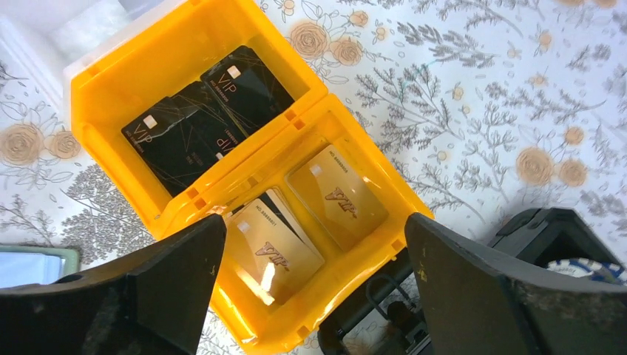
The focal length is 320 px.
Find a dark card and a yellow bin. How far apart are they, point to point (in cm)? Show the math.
Dark card: at (253, 97), depth ≈ 29.8 cm
Yellow bin: at (125, 78), depth ≈ 24.3 cm
Offset in the image plane ≈ 8.8 cm
Depth offset = 29.8 − 24.3 = 5.5 cm
Distance = √(offset in the image plane² + depth offset²) = √(8.8² + 5.5²) = 10.4 cm
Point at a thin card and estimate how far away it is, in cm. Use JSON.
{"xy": [333, 192], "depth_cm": 29.1}
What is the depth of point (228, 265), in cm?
28.5
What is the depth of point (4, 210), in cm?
28.6
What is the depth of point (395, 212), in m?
0.27
